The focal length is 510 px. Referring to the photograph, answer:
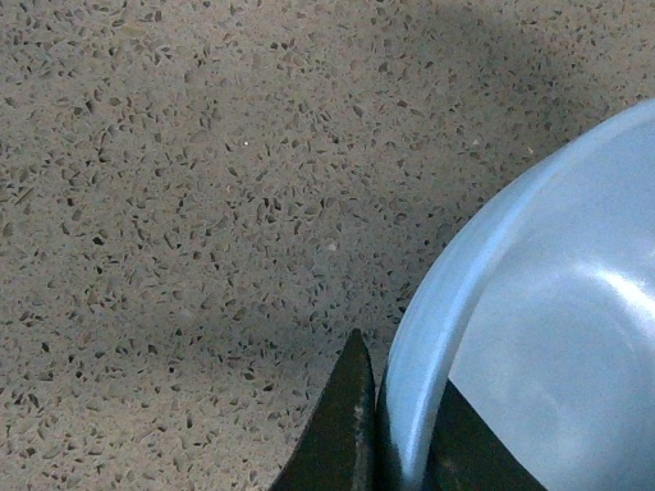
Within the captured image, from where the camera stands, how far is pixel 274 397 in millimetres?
135

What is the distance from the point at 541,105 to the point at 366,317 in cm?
9.2

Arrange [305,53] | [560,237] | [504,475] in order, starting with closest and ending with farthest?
1. [504,475]
2. [560,237]
3. [305,53]

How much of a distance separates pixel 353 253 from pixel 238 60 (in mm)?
63

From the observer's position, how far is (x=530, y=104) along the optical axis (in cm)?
16.5

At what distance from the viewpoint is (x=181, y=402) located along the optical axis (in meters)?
0.129

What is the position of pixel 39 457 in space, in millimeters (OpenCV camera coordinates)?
(-68, 50, 120)

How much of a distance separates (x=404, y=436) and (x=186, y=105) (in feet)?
0.346

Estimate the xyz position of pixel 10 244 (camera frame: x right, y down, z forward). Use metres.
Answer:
(-0.077, 0.000, 0.123)

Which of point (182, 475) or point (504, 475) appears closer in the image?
point (504, 475)

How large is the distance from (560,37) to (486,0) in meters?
0.029

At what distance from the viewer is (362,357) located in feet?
0.293

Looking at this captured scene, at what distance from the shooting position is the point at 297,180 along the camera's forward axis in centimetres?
14.3

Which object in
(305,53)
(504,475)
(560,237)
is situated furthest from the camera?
(305,53)

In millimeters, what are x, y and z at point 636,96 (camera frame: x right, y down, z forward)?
(108, -52, 176)

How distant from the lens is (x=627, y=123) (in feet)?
0.243

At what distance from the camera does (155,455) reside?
12.6cm

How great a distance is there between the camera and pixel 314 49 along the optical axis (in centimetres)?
14.8

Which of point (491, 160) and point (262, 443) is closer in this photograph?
point (262, 443)

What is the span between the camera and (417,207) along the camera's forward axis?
0.151m

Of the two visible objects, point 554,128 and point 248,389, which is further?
point 554,128

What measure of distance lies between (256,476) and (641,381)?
105mm

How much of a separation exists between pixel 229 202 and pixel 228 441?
0.062 m
